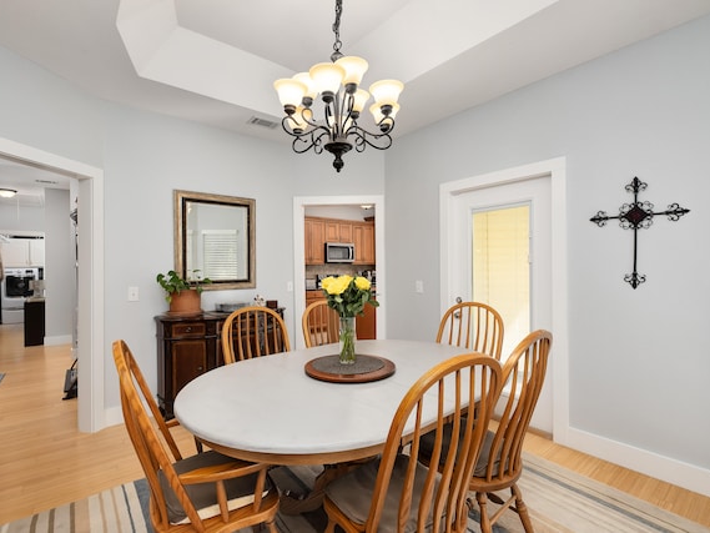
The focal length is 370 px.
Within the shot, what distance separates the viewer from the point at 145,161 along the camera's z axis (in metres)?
3.06

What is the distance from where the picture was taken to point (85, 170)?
2.68 metres

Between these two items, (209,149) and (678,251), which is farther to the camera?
(209,149)

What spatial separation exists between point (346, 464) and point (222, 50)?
2.91 meters

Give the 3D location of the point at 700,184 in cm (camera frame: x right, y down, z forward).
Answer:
(188, -45, 210)

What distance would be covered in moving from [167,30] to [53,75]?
869 millimetres

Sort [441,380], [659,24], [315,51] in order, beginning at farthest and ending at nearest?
[315,51], [659,24], [441,380]

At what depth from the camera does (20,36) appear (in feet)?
6.81

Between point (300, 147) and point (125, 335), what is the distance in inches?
98.3

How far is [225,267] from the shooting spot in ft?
11.5

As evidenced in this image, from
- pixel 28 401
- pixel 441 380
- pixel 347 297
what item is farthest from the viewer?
pixel 28 401

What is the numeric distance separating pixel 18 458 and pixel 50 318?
4383mm

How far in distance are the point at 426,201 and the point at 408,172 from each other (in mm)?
383

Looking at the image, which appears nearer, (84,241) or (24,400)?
(84,241)

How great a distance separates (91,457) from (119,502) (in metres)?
0.68

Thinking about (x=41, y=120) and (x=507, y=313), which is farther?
(x=507, y=313)

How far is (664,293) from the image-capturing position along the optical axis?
2.23m

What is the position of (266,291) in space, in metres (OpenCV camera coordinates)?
(-0.92, 0.26, 3.76)

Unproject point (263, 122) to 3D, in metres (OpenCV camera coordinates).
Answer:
(-0.83, -1.30, 3.32)

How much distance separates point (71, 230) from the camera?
570 cm

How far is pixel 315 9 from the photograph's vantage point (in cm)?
234

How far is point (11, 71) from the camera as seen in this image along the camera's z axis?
220 cm

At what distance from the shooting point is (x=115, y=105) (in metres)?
2.91
